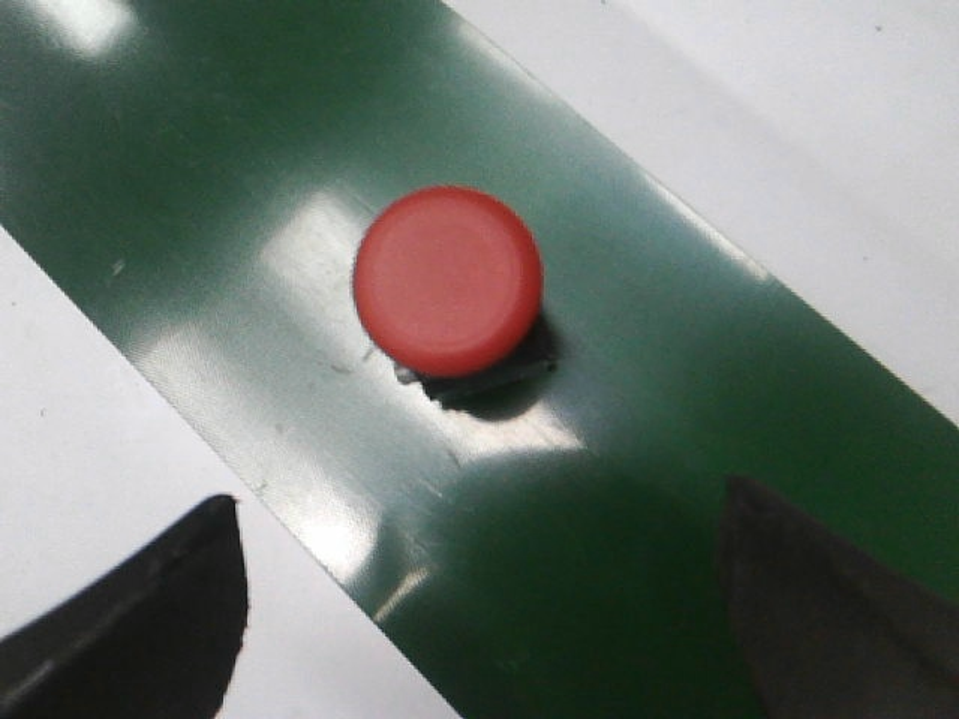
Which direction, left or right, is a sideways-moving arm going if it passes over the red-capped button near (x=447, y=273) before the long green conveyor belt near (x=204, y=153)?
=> left
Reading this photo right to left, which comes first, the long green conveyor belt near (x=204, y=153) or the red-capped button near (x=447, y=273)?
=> the red-capped button
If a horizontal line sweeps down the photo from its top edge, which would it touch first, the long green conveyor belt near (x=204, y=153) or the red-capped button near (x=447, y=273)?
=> the long green conveyor belt
